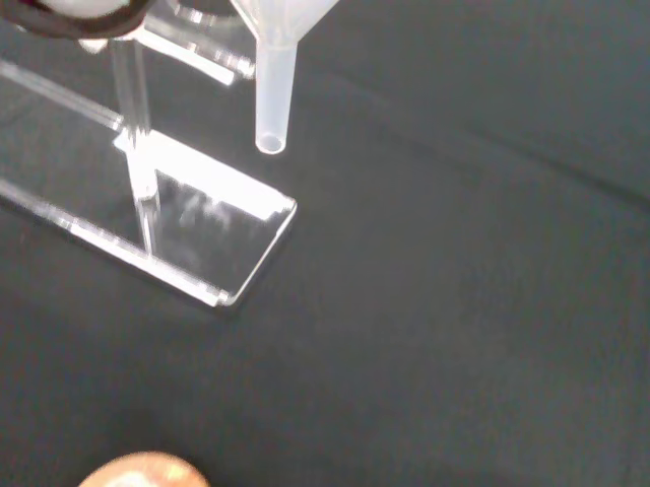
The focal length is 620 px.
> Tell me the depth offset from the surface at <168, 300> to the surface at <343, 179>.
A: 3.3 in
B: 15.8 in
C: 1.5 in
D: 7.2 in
A: 3.3 in
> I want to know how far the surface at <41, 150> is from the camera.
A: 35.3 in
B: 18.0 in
B: 18.0 in
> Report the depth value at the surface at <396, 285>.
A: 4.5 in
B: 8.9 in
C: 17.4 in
C: 17.4 in
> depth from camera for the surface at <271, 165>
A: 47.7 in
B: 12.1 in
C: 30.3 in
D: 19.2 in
D: 19.2 in
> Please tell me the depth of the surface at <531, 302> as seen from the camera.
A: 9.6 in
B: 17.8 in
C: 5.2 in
B: 17.8 in
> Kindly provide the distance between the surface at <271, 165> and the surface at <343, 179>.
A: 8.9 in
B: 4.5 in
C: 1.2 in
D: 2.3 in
D: 2.3 in
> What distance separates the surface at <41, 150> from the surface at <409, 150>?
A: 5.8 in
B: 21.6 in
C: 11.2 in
C: 11.2 in
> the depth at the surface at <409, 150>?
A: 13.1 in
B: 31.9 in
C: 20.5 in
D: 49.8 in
C: 20.5 in
